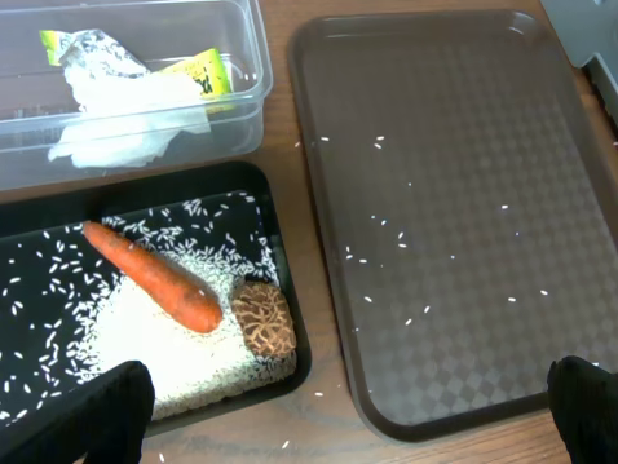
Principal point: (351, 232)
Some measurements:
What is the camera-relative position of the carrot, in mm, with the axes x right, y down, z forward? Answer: (-133, 43, 310)
